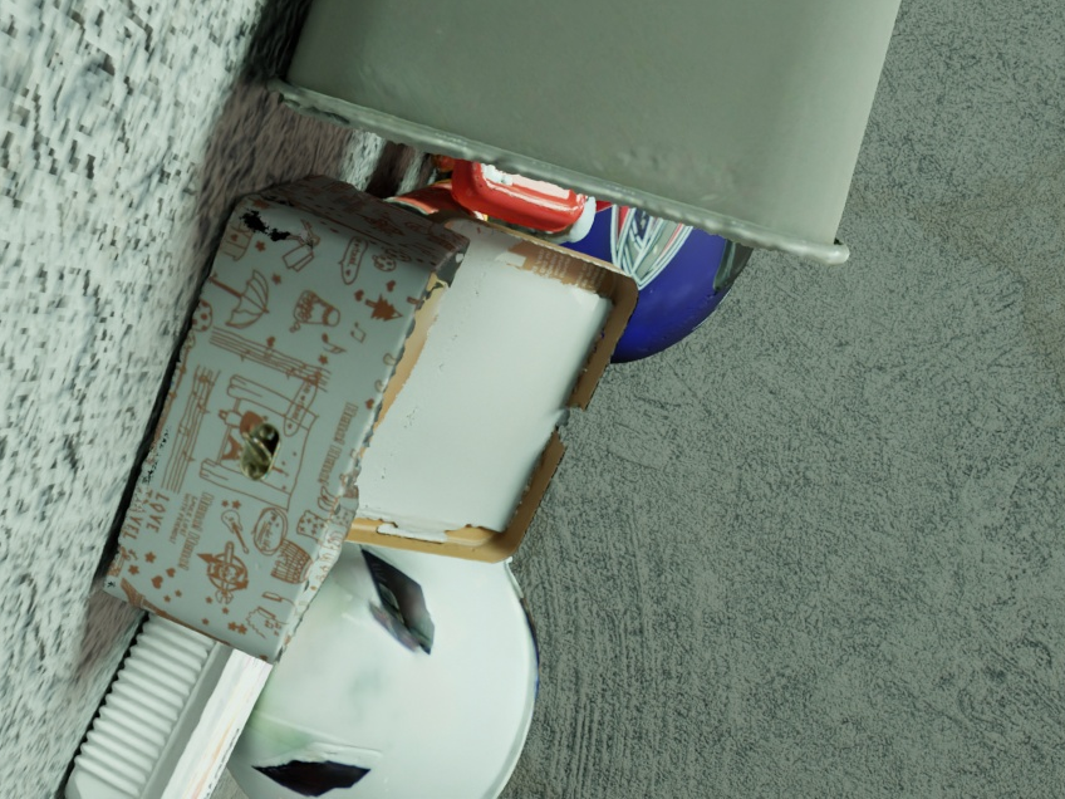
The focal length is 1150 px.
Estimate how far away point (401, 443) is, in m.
0.467
